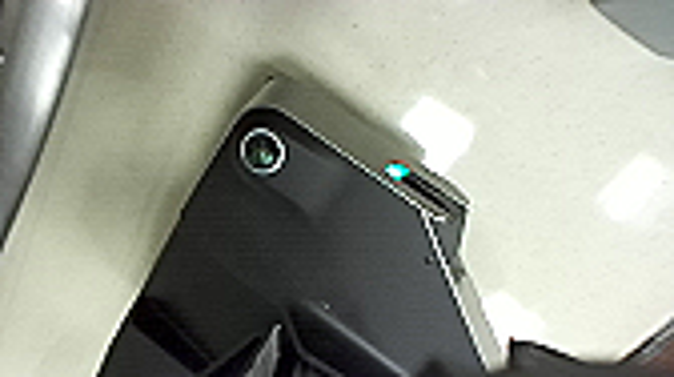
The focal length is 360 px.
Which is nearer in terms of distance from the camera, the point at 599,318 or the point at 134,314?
the point at 134,314

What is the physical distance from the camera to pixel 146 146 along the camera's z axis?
2.497 ft

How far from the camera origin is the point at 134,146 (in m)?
0.765

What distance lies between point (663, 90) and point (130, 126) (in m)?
0.999

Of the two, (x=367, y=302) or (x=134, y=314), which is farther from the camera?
(x=134, y=314)

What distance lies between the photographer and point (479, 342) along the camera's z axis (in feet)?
1.456

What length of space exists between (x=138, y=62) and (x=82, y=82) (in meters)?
0.138

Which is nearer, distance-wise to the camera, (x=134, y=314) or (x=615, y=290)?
(x=134, y=314)

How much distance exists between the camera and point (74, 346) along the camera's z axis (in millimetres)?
978

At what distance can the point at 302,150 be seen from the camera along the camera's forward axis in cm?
42.0

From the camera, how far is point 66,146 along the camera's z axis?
0.788 metres

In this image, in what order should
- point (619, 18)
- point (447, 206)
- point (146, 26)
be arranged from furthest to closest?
point (146, 26), point (619, 18), point (447, 206)

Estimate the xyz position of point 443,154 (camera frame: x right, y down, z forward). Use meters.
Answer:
(0.204, -0.065, 0.691)

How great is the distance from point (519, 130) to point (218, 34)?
581 mm

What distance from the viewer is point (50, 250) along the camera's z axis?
2.917 feet

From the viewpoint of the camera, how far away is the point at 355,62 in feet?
2.148

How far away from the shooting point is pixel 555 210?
0.702 m

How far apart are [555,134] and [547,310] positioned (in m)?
0.378

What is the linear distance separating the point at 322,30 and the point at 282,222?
38.0 cm

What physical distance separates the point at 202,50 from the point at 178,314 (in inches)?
18.73

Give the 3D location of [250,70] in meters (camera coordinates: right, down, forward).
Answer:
(-0.160, -0.223, 0.681)

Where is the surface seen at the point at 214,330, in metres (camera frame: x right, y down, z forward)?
(-0.188, 0.221, 0.562)

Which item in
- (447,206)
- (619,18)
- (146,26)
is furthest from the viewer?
(146,26)
